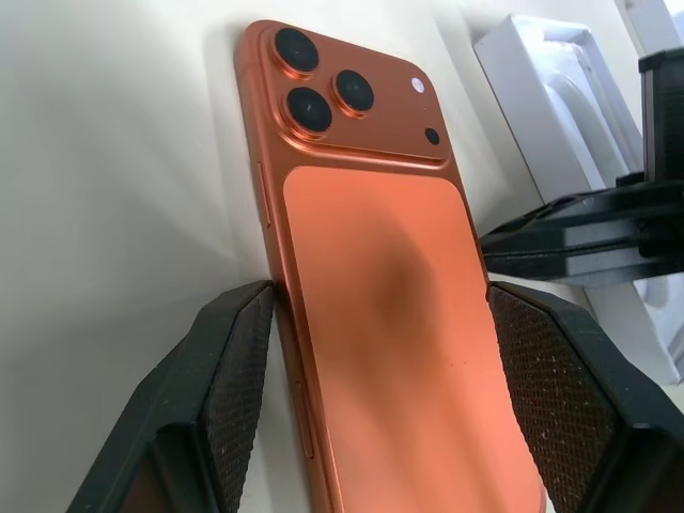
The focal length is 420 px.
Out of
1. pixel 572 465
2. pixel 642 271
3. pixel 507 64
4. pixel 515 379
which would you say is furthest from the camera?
pixel 507 64

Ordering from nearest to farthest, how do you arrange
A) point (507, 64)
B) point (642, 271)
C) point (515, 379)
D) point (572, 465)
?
point (572, 465)
point (515, 379)
point (642, 271)
point (507, 64)

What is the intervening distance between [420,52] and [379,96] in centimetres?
5.8

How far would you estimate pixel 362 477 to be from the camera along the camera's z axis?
0.298ft

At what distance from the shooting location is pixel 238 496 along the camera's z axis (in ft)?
0.247

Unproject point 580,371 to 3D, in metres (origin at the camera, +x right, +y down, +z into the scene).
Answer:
(0.037, 0.018, 0.064)

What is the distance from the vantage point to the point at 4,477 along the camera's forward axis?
6.7 cm

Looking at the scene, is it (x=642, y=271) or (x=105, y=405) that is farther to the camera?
(x=642, y=271)

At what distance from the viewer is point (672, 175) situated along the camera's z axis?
148 mm

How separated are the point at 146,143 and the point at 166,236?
0.023m

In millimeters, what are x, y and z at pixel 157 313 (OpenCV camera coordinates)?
(-38, 11, 85)

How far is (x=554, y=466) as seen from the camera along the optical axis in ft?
0.239

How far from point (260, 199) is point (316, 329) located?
3.6cm

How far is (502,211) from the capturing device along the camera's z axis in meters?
0.173

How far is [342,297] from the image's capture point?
0.333ft

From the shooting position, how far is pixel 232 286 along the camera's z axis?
0.098 meters

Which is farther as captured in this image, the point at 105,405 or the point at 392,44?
the point at 392,44

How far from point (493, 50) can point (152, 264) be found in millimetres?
183

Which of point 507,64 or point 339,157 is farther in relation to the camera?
point 507,64

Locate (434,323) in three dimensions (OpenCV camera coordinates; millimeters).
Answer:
(26, 19, 119)

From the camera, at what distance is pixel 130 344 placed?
81 millimetres

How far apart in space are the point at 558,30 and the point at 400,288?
187mm

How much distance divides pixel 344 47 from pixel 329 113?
0.028 m
